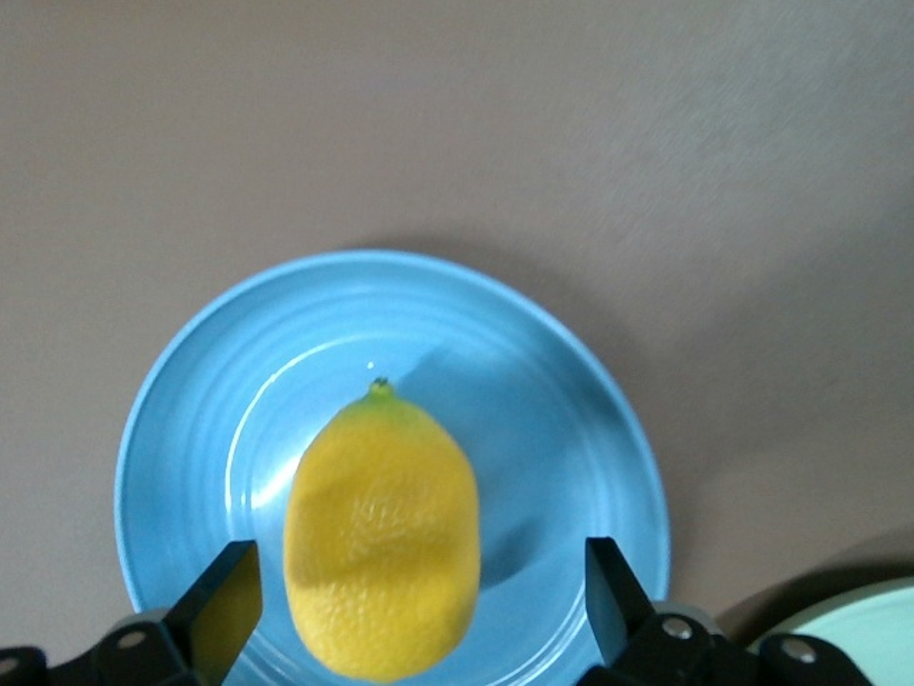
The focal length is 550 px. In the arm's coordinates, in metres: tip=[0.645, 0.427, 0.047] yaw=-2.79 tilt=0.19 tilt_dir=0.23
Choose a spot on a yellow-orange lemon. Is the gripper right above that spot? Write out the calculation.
Yellow-orange lemon: at (382, 535)
Going straight down, the gripper lands at: (424, 546)
Error right in the picture ≈ -0.006 m
Error up in the picture ≈ 0.013 m
Picture right, in the arm's axes = (cos(yaw), sin(yaw)) = (cos(-2.79), sin(-2.79)) = (-0.939, -0.344)
Picture up, in the arm's axes = (-sin(yaw), cos(yaw)) = (0.344, -0.939)
Move = error right × picture right + error up × picture up = -0.006 × (-0.939, -0.344) + 0.013 × (0.344, -0.939) = (0.010, -0.010) m
New position = tip + move = (0.645, 0.427) + (0.010, -0.010) = (0.655, 0.417) m
Length of the move = √(0.010² + (-0.010)²) = 0.014 m
Lined up (within 0.02 m)? 0.014 < 0.02, so yes
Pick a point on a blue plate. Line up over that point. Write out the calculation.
Blue plate: at (573, 458)
Going straight down, the gripper lands at: (424, 546)
Error right in the picture ≈ 0.043 m
Error up in the picture ≈ 0.019 m
Picture right, in the arm's axes = (cos(yaw), sin(yaw)) = (cos(-2.79), sin(-2.79)) = (-0.939, -0.344)
Picture up, in the arm's axes = (-sin(yaw), cos(yaw)) = (0.344, -0.939)
Move = error right × picture right + error up × picture up = 0.043 × (-0.939, -0.344) + 0.019 × (0.344, -0.939) = (-0.034, -0.033) m
New position = tip + move = (0.645, 0.427) + (-0.034, -0.033) = (0.611, 0.394) m
Length of the move = √((-0.034)² + (-0.033)²) = 0.047 m
Already lined up (within 0.02 m)? 0.047 ≥ 0.02, so no
